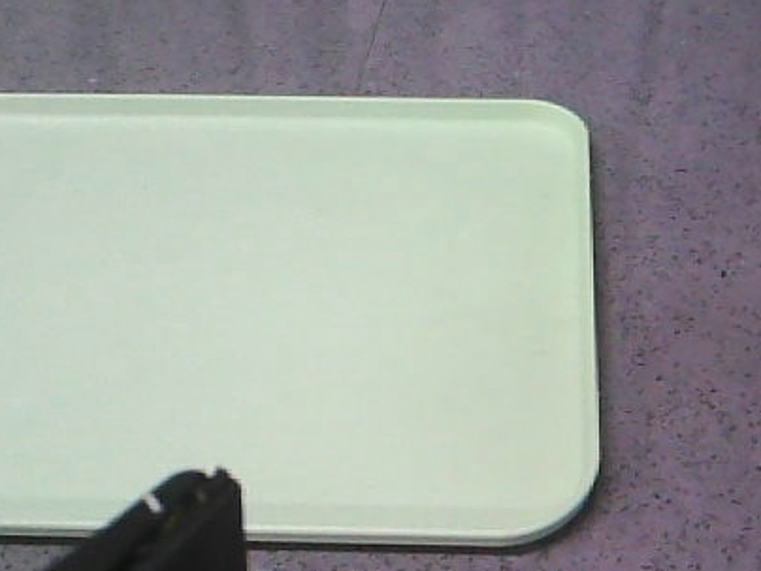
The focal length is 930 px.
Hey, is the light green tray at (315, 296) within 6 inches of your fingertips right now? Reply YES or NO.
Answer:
NO
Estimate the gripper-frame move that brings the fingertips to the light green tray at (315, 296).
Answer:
3.4 inches to the left, 2.9 inches down, 10.3 inches forward
